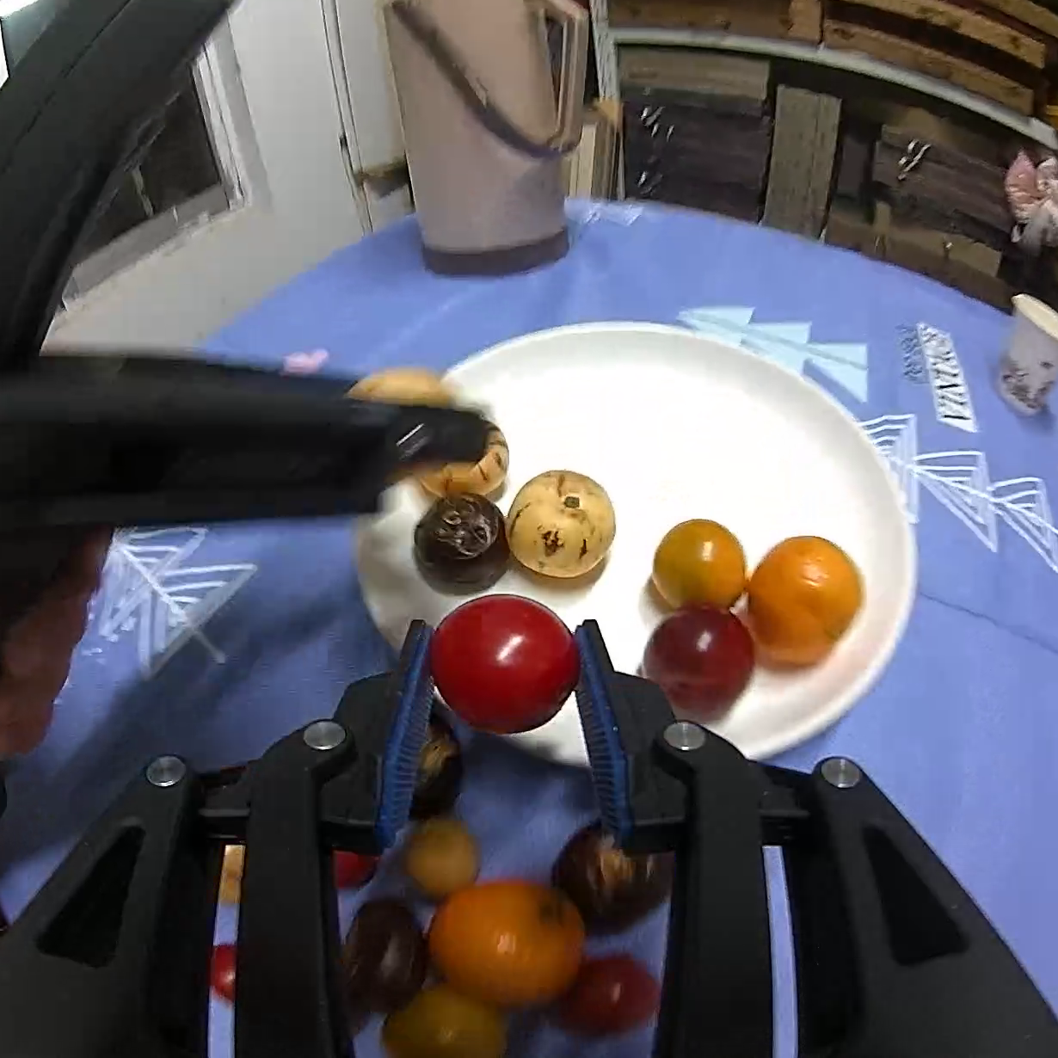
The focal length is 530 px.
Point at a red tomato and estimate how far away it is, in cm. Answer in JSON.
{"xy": [501, 655], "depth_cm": 10.4}
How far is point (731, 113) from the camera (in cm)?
93.3
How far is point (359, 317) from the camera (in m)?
0.444
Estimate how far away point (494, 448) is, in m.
0.245
